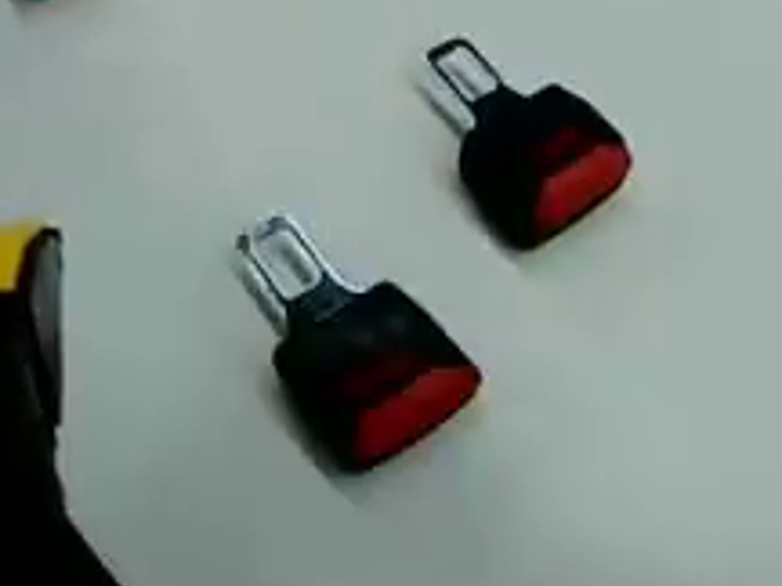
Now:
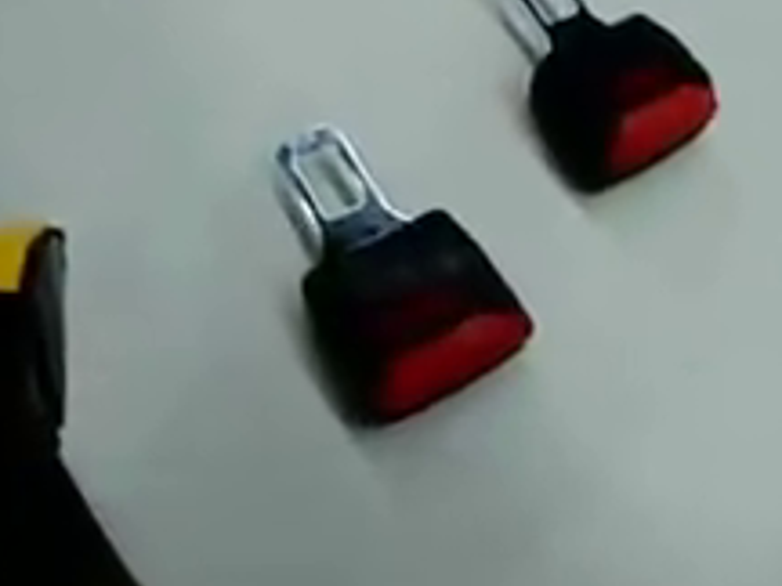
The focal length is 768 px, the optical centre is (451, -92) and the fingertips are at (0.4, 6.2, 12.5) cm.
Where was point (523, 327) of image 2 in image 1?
[473, 378]
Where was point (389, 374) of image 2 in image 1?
[358, 427]
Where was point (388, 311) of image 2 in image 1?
[351, 373]
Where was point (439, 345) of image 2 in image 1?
[400, 399]
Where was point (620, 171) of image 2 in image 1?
[548, 230]
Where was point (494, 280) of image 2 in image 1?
[442, 339]
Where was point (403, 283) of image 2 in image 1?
[362, 348]
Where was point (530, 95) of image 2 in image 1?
[459, 168]
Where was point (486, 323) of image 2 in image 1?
[440, 377]
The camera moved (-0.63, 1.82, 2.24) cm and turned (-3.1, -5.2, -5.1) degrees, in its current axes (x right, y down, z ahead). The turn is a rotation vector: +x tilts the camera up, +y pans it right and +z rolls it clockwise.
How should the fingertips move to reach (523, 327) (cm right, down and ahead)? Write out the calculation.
Match in image 1: (473, 378)
Lens distortion: too large to triangulate
Depth by eye ≈ 18.5 cm
Right of the camera ≈ 1.9 cm
Down from the camera ≈ 11.4 cm
From the fingertips = (right, down, depth) - fingertips = (1.9, 11.4, 18.5) - (0.4, 6.2, 12.5) = (1.5, 5.2, 6.0) cm
If I closed now, would that point be between the fingertips? no
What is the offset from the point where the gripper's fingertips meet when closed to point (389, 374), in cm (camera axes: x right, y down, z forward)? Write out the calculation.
Match in image 1: (358, 427)
Lens distortion: too large to triangulate
Depth by eye ≈ 16.7 cm
Right of the camera ≈ -1.6 cm
Down from the camera ≈ 11.7 cm
From the fingertips = (right, down, depth) - fingertips = (-1.6, 11.7, 16.7) - (0.4, 6.2, 12.5) = (-2.0, 5.5, 4.2) cm
If I closed now, would that point be between the fingertips? no
